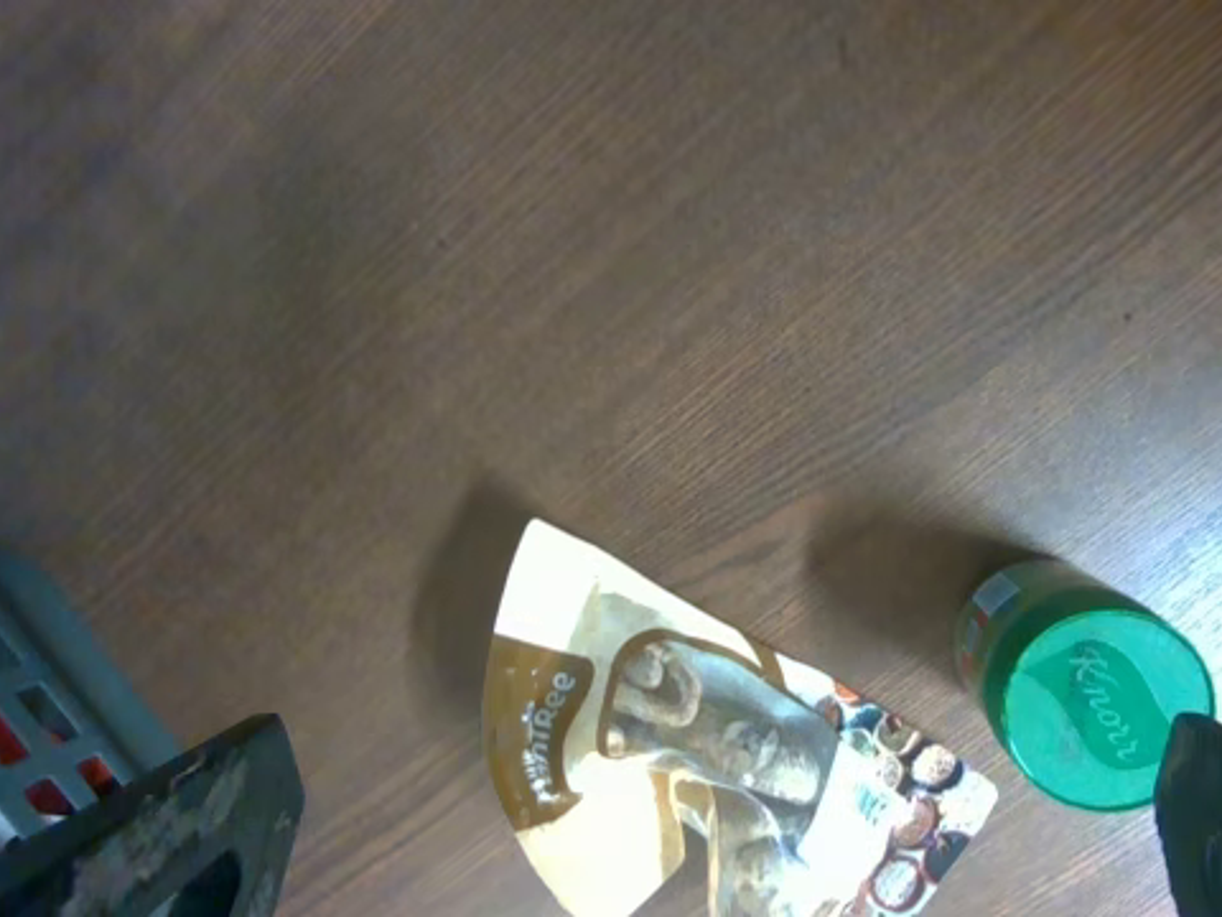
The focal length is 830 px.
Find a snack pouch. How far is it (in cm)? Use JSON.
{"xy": [660, 727], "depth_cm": 31.4}
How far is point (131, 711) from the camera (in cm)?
36.2
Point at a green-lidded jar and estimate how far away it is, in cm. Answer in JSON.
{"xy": [1080, 671], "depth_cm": 25.4}
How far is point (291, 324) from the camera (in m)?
0.354
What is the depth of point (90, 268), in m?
0.360
